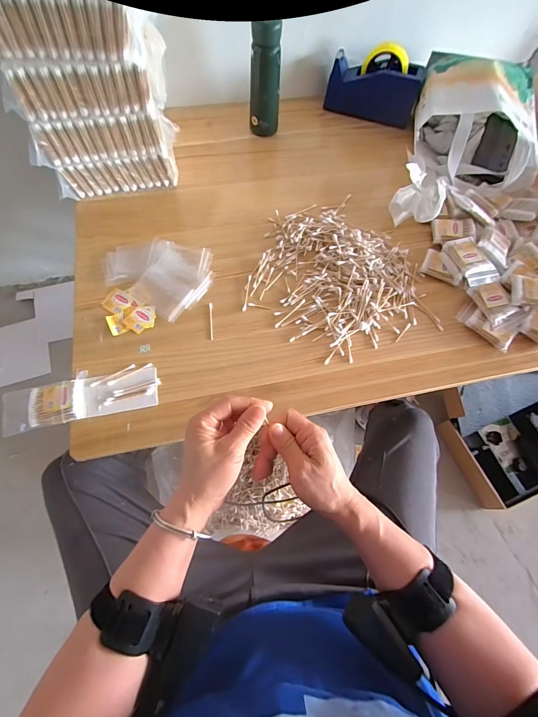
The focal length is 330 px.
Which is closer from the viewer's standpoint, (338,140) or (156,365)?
(156,365)

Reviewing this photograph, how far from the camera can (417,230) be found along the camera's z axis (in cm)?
65.9

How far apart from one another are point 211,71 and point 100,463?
85.3 cm

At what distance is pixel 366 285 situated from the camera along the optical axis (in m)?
0.58

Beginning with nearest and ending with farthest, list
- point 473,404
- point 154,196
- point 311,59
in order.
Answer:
point 154,196 < point 311,59 < point 473,404

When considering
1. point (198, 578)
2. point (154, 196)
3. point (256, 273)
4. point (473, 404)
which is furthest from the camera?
point (473, 404)

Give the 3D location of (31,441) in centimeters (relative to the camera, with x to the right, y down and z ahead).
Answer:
(-72.2, 25.2, 99.8)

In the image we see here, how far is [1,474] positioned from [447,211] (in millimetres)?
1343

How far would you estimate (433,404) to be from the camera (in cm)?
96.7

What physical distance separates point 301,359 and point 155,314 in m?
0.26

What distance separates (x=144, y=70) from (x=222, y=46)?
33.4 centimetres

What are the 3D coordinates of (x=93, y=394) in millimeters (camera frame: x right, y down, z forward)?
(-272, 56, 507)

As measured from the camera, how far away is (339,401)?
51.7 cm

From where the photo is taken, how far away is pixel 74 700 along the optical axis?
23.3 cm

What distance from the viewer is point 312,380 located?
0.53 metres

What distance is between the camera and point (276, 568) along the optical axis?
17.64 inches

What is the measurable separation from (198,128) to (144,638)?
898mm

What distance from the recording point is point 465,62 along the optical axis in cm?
69.3

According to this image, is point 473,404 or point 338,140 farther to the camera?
point 473,404

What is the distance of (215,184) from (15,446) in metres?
0.98

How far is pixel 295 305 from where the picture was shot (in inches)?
22.63

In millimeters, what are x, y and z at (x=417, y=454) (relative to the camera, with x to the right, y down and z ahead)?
(241, 156, 534)

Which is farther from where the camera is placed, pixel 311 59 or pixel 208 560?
pixel 311 59
